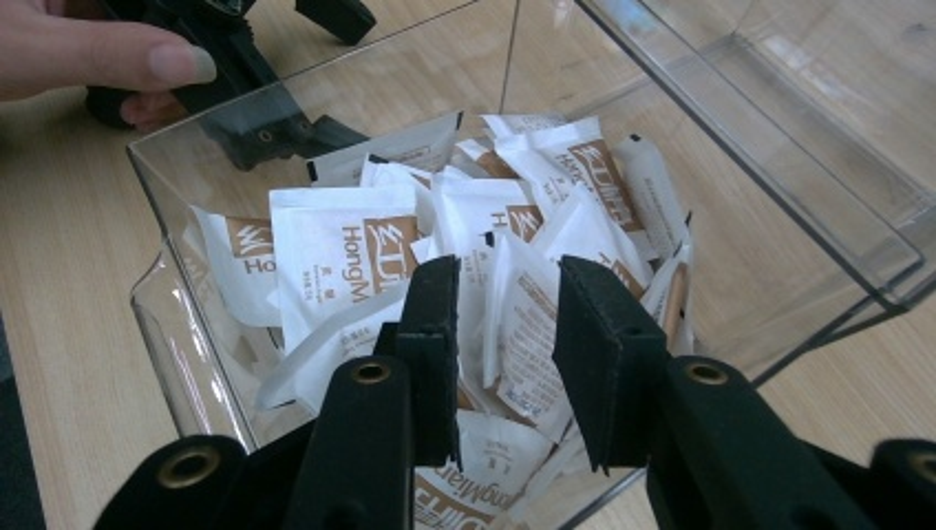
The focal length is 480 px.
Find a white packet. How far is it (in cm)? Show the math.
Pixel: (343, 226)
Edge pixels: (279, 271), (411, 258)
Size in pixels = sqrt((411 - 279)^2 + (271 - 258)^2) = 133 px
True size: about 4.3 cm
Depth = focal length * true size / size in pixels = 480 * 4.3 / 133 = 15.5 cm
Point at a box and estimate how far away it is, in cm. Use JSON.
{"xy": [775, 91], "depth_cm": 29.1}
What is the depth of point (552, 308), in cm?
15.5
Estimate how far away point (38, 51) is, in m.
0.168
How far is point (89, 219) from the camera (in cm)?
23.4
